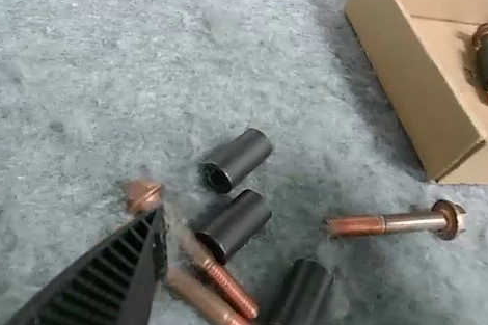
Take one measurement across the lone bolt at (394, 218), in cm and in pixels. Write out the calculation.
Physical size ~ 6.2 cm
Opposite edges: (330, 217), (463, 221)
Apparent size = sqrt((463 - 330)**2 + (221 - 217)**2) = 133 px
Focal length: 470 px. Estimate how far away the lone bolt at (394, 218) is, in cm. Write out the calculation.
Distance from the camera = focal length * physical size / apparent size = 470 * 6.2 / 133 = 21.9 cm
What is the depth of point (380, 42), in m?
0.28
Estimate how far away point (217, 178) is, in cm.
21.2
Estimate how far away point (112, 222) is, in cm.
19.0
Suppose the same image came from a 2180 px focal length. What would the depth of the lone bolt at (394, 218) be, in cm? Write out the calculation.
Distance from the camera = focal length * physical size / apparent size = 2180 * 6.2 / 133 = 101.6 cm
